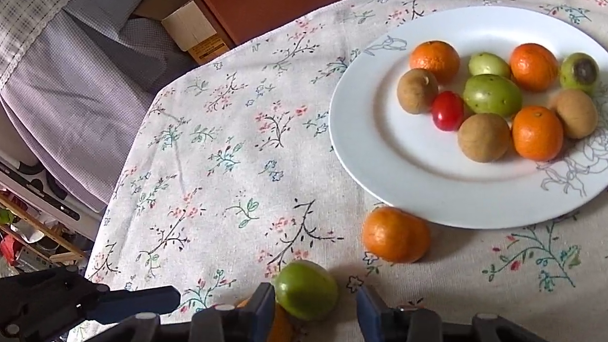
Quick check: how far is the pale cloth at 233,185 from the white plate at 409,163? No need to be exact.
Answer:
About 14 centimeters.
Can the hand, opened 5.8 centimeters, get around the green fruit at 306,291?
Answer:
Yes.
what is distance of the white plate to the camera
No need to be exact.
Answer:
About 20 centimeters.
